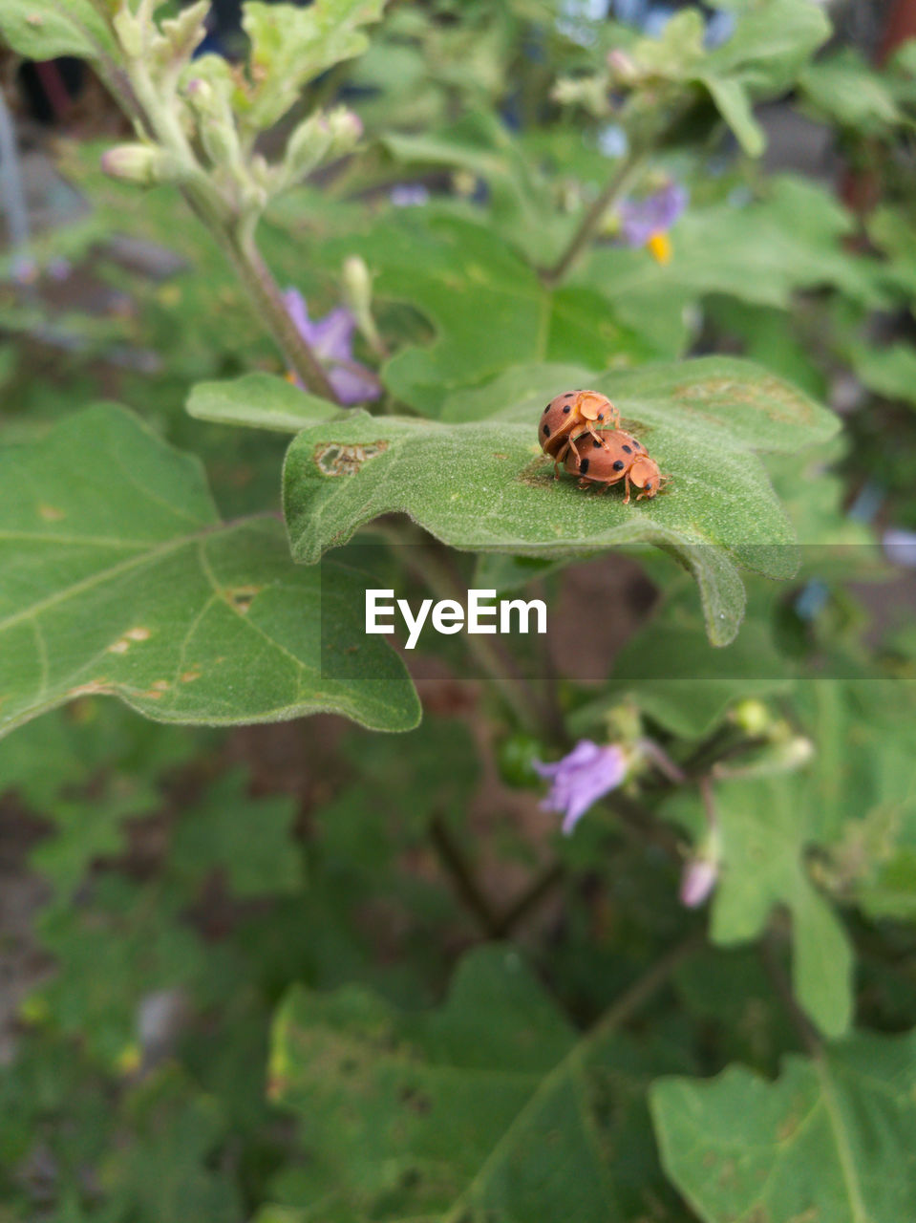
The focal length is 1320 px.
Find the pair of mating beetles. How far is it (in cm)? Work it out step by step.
Location: (596, 444)
Endpoints: (546, 406), (657, 492)
Span in pixels = √((657 - 546)² + (492 - 406)²) = 140 px
Real span ≈ 1.1 cm
Depth = focal length · real span / span in pixels = 1320 · 1.1 / 140 = 10.4 cm
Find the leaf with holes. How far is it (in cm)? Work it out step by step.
Location: (563, 514)
Endpoints: (284, 484), (832, 431)
Span in pixels = √((832 - 284)² + (484 - 431)²) = 551 px
Real span ≈ 4.1 cm
Depth = focal length · real span / span in pixels = 1320 · 4.1 / 551 = 9.8 cm
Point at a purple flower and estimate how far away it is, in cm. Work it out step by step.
Location: (334, 349)
Endpoints: (292, 289), (367, 397)
Span in pixels = √((367 - 292)² + (397 - 289)²) = 131 px
Real span ≈ 1.5 cm
Depth = focal length · real span / span in pixels = 1320 · 1.5 / 131 = 15.1 cm
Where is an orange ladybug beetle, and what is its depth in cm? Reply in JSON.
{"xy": [616, 465], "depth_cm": 9.9}
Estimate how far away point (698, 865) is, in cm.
15.1
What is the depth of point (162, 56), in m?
0.116
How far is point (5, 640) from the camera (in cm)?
11.4
